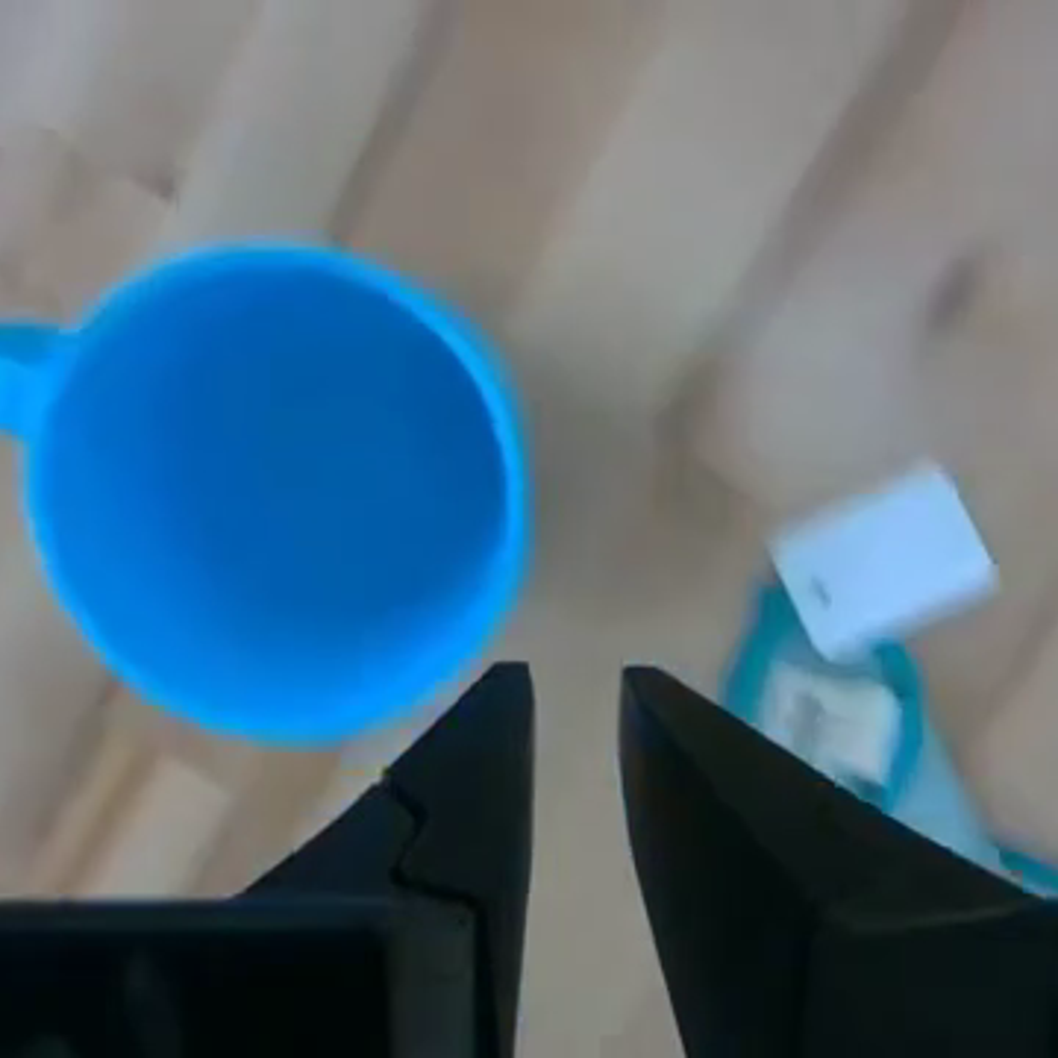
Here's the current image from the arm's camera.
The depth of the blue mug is 26.7 centimeters.
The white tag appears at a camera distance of 26.8 centimeters.
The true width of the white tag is 5.3 centimeters.
